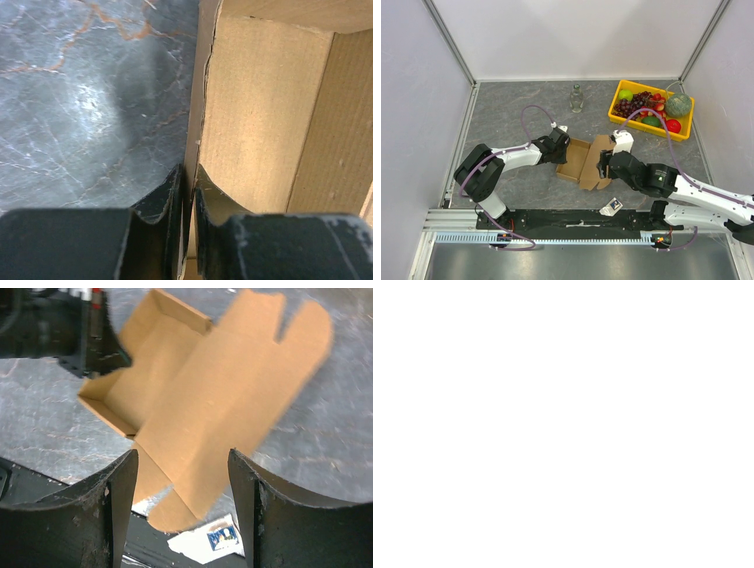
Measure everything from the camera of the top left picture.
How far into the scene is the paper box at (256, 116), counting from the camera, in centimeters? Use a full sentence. From the lens, the paper box at (256, 116) is about 14.9 centimeters away.
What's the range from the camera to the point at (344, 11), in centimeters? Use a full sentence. Looking through the camera, the point at (344, 11) is about 11.4 centimeters away.
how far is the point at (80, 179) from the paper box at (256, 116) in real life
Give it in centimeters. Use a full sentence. The point at (80, 179) lies at a distance from the paper box at (256, 116) of about 11.8 centimeters.
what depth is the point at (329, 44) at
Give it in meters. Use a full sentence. Along the camera's viewing axis, the point at (329, 44) is 0.142 meters out.
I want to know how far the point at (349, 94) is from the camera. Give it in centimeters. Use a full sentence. The camera is separated from the point at (349, 94) by 13.3 centimeters.
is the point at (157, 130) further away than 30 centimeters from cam No
